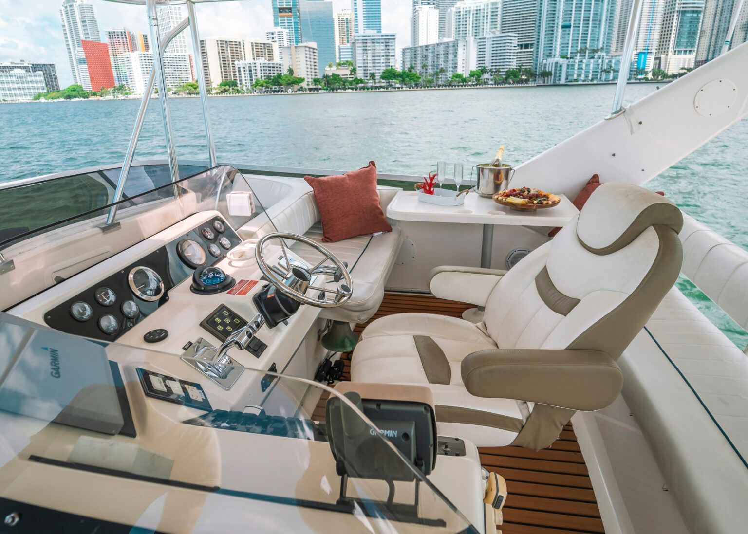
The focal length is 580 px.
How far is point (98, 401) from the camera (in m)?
1.028
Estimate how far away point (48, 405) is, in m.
1.012
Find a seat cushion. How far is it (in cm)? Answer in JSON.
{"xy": [438, 362], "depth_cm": 180.7}
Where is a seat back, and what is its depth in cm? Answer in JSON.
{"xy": [591, 275], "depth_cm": 165.0}
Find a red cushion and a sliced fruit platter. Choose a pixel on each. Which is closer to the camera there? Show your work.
Red cushion: pixel (349, 204), depth ≈ 303.7 cm
Sliced fruit platter: pixel (527, 199), depth ≈ 258.1 cm
Compare the depths: 258.1 < 303.7
Closer to the camera: sliced fruit platter
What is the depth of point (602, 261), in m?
1.635
